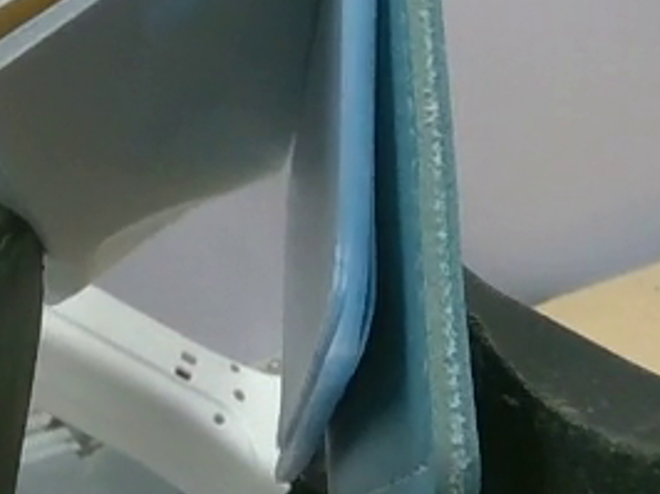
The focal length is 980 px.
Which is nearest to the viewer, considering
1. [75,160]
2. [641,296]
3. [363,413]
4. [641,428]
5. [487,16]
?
[641,428]

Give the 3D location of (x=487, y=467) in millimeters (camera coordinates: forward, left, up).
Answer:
(89, -13, -19)

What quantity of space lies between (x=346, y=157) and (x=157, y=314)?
74.5 centimetres

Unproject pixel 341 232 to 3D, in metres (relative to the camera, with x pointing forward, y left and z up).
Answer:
(0.096, -0.001, 0.002)

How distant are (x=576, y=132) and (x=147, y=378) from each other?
1.279 ft

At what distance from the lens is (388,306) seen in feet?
0.314

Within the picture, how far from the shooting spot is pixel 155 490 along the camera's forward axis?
2.473 ft

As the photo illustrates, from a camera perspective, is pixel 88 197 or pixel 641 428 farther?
pixel 88 197

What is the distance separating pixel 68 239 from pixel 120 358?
1.033 feet

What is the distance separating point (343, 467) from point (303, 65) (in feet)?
0.180

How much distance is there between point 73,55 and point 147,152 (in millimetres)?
24

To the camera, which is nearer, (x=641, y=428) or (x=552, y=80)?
(x=641, y=428)

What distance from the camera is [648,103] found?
0.695m

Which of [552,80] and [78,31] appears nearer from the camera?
[78,31]

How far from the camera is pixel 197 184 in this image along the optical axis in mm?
147

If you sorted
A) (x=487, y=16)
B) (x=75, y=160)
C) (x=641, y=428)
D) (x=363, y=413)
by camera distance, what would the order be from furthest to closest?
(x=487, y=16)
(x=75, y=160)
(x=363, y=413)
(x=641, y=428)

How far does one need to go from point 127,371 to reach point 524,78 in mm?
373

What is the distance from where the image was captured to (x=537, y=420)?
0.256 ft

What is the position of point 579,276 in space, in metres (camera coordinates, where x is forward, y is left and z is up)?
(0.774, -0.187, -0.020)

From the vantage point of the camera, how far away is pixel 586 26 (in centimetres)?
66.7

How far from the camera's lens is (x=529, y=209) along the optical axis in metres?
0.746

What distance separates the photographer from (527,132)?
2.334 feet

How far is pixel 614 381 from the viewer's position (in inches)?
3.48
